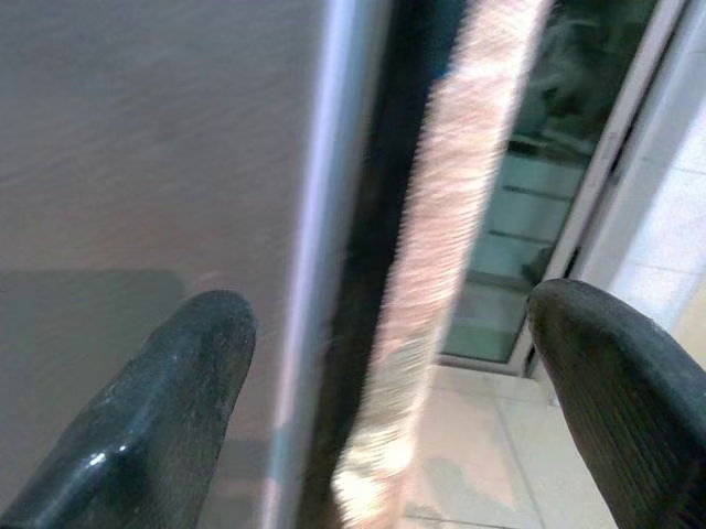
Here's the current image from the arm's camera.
The surface at column 449, row 62 has a depth from the camera of 0.099 meters.
The surface at column 580, row 266 has a depth from the camera of 1.255 meters.
The surface at column 301, row 238 has a depth from the camera of 0.120 meters.
